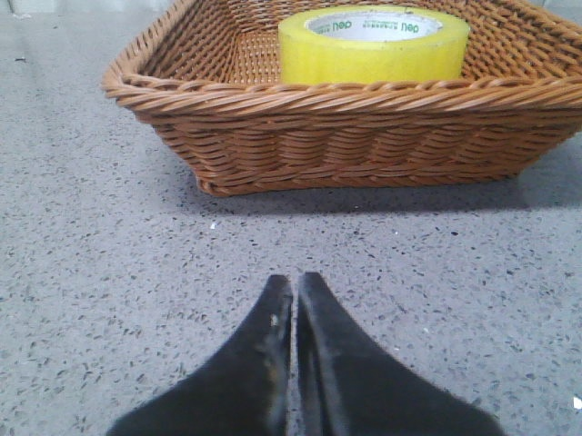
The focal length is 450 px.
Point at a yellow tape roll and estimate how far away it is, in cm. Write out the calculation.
Position in the image: (365, 44)
Edges: (280, 45), (466, 42)
Size in the image = sqrt((466 - 280)^2 + (45 - 42)^2) = 186 px
Physical size: about 10.3 cm
Depth = focal length * physical size / size in the image = 450 * 10.3 / 186 = 24.9 cm
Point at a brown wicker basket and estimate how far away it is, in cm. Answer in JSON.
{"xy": [205, 73], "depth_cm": 31.2}
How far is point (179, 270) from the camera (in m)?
0.195
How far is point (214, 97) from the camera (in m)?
0.174
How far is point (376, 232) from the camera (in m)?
0.213
